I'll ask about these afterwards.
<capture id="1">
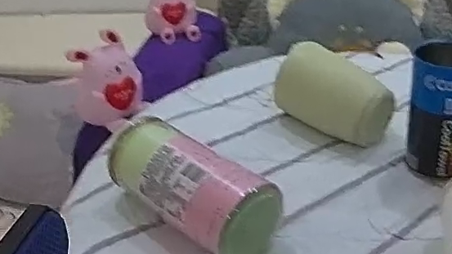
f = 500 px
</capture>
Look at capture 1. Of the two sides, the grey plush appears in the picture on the right.
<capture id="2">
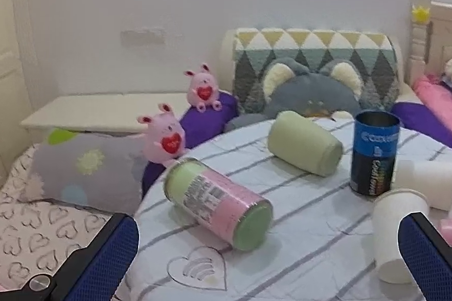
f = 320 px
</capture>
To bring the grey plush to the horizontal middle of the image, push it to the left.
